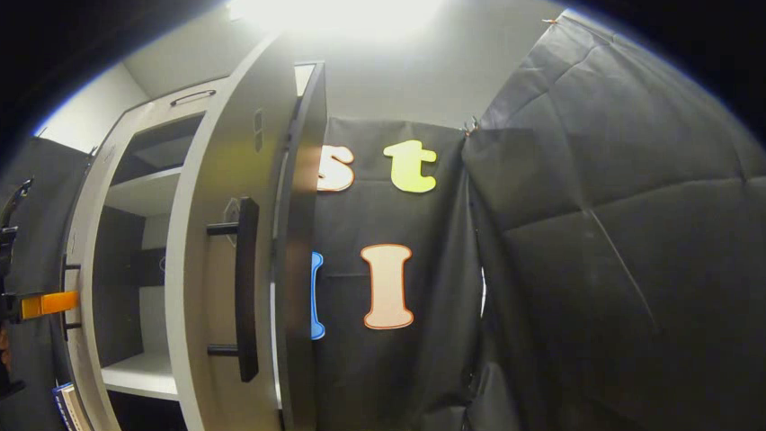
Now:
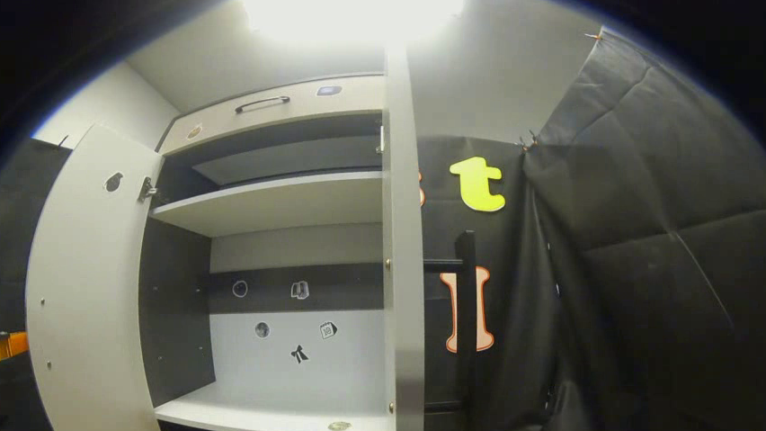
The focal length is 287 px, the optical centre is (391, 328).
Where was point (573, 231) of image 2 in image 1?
[495, 211]
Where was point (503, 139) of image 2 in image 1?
[446, 125]
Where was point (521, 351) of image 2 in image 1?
[444, 331]
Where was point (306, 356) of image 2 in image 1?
moved
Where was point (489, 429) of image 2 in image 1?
[410, 408]
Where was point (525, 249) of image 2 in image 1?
[452, 231]
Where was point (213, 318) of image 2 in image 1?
[142, 291]
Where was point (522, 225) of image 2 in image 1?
[453, 206]
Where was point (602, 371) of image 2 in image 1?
[522, 353]
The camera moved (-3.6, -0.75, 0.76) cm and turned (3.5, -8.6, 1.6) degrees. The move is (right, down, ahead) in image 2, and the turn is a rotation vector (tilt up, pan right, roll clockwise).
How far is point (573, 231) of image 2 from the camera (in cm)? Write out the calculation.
Same point in image 1: (495, 211)
Lens distortion: too large to triangulate
Depth by eye ≈ 19.0 cm
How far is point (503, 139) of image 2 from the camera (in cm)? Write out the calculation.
Same point in image 1: (446, 125)
Lens distortion: too large to triangulate
Depth by eye ≈ 25.0 cm
